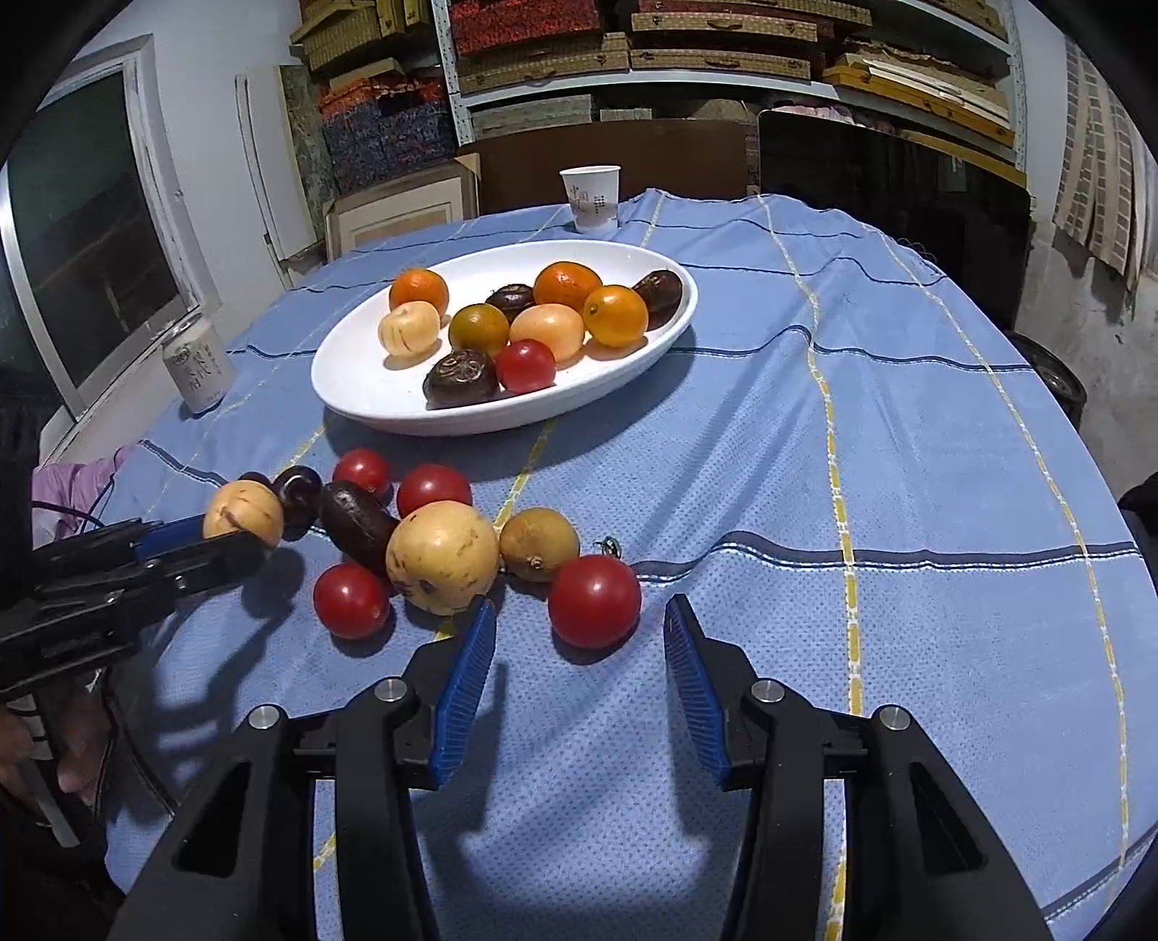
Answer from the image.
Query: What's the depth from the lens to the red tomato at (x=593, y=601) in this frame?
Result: 133 millimeters.
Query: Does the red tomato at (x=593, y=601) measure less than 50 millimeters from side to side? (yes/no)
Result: Yes.
